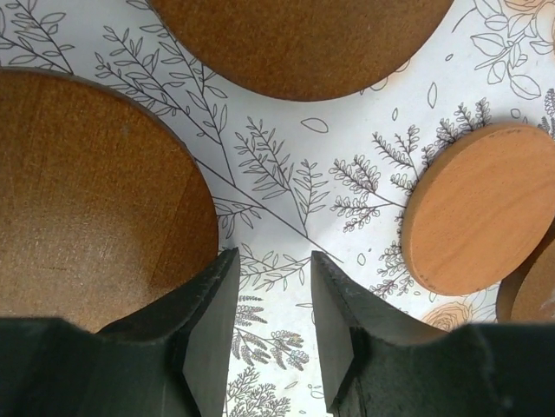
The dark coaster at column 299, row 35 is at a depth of 11 centimeters.
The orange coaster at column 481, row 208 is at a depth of 17 centimeters.
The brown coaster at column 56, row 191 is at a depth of 11 centimeters.
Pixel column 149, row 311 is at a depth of 8 centimeters.
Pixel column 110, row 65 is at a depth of 11 centimeters.
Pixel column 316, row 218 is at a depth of 16 centimeters.
